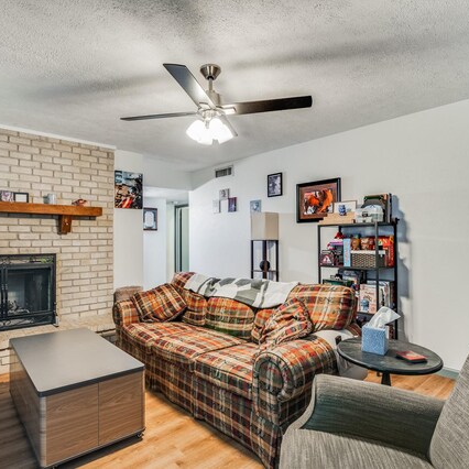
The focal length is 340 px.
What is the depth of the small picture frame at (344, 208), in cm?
343.9
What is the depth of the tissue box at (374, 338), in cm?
188.2
